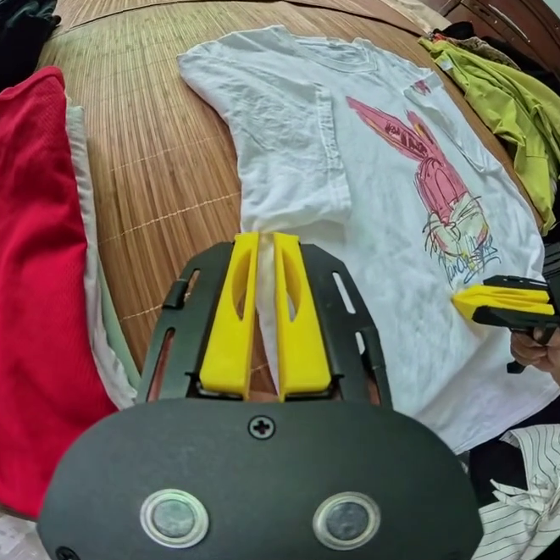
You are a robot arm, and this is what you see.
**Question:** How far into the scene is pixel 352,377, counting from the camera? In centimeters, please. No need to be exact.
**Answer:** Looks like 7 centimeters.

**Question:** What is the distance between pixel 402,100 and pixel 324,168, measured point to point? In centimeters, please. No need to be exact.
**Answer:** Best guess: 29 centimeters.

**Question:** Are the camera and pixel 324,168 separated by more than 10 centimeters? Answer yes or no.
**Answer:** Yes

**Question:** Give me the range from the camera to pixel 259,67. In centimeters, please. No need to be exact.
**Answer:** Looks like 27 centimeters.

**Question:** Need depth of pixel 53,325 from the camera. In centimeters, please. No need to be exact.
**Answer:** Depth: 12 centimeters.

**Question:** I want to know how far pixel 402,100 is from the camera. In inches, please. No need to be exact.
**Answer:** Looks like 13 inches.

